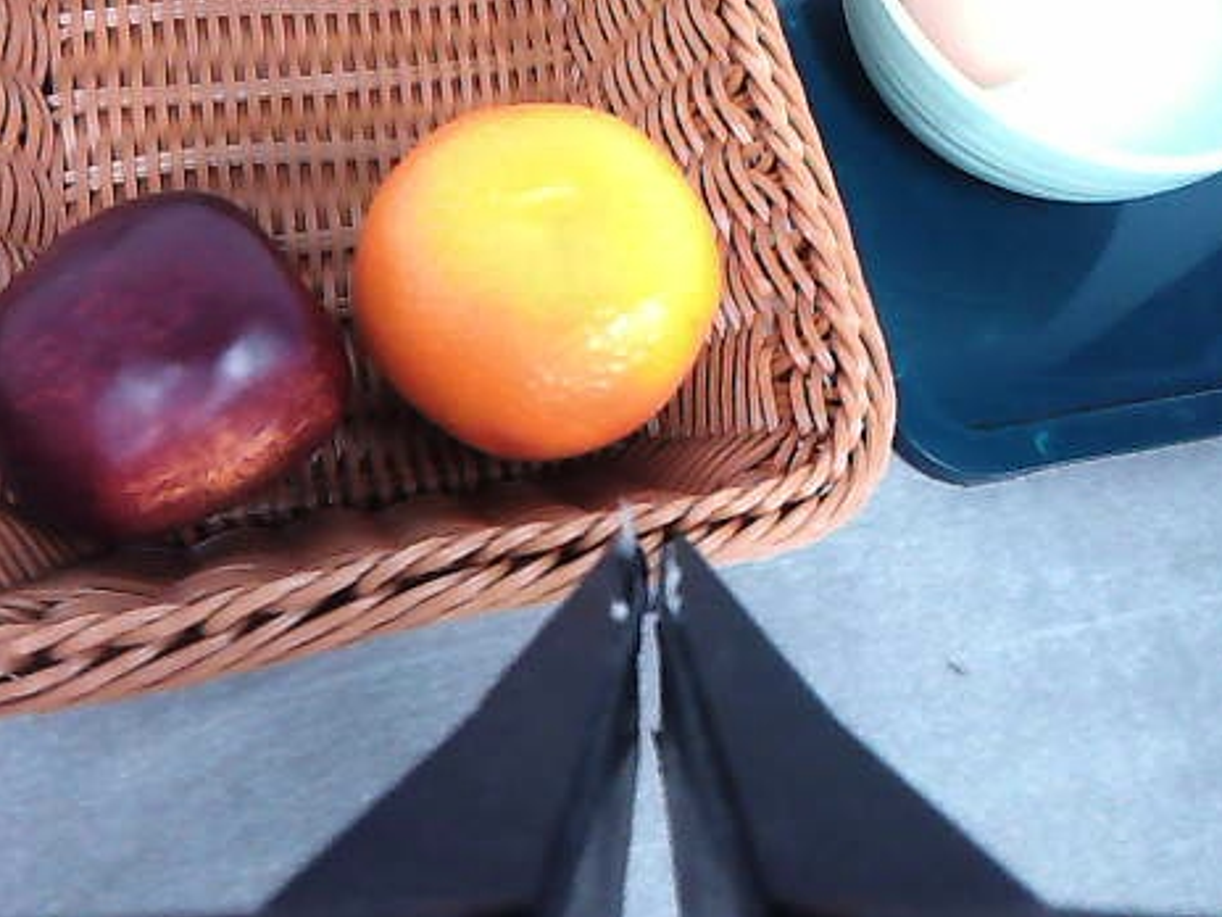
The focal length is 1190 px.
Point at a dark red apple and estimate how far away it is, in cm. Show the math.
Position in the image: (156, 370)
Edge pixels: (75, 231), (226, 502)
Size in pixels = √((226 - 75)² + (502 - 231)²) = 310 px
True size ≈ 5.7 cm
Depth = focal length · true size / size in pixels = 1190 · 5.7 / 310 = 21.9 cm
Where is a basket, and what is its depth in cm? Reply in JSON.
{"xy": [56, 27], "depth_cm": 29.2}
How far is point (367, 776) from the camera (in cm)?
25.1
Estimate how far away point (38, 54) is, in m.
0.286
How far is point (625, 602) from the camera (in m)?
0.111
